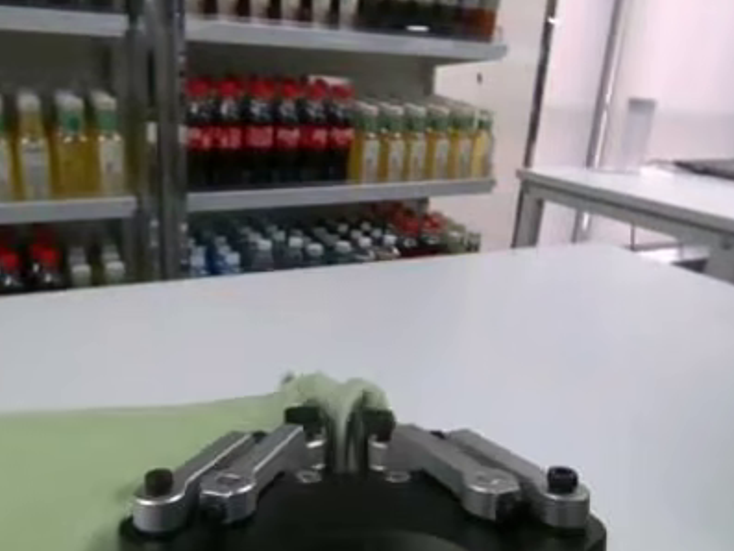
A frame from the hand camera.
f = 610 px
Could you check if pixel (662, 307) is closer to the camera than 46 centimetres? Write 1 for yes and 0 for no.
0
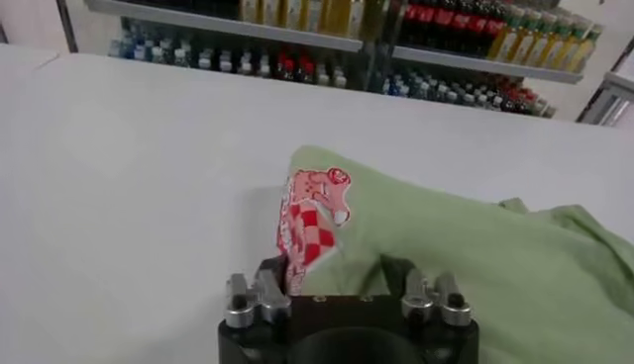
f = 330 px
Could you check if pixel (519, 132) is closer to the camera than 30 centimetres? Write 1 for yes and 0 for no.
0
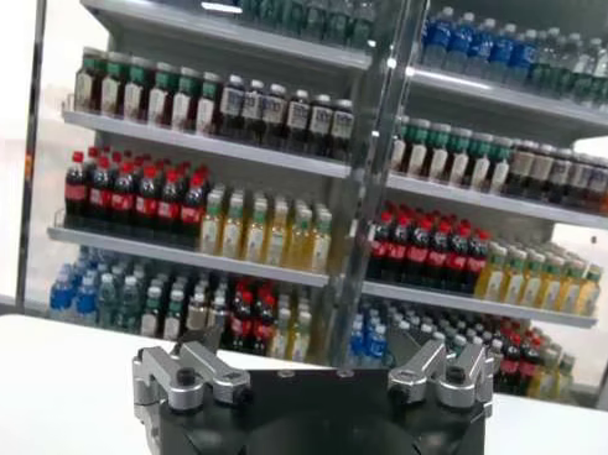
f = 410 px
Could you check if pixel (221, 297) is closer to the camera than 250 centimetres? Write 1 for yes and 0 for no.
1
